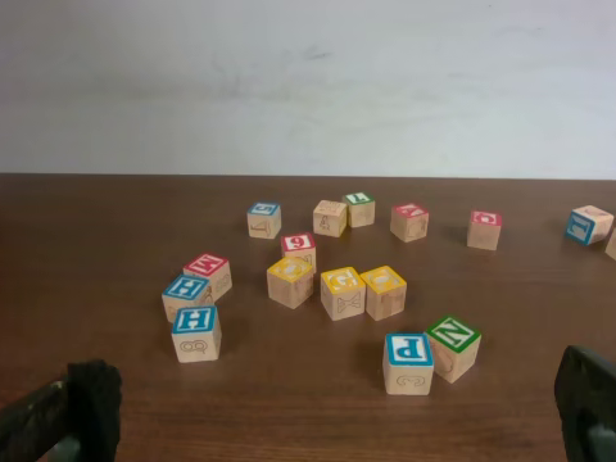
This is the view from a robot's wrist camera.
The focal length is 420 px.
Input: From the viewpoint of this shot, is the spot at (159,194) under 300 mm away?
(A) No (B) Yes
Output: A
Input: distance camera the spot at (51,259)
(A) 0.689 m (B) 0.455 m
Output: B
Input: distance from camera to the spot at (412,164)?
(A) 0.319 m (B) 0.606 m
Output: B
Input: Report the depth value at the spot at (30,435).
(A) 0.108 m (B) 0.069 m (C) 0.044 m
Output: B
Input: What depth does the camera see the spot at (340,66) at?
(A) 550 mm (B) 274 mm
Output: A
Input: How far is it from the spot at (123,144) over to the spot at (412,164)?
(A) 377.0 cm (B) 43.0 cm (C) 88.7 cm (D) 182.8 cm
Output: B
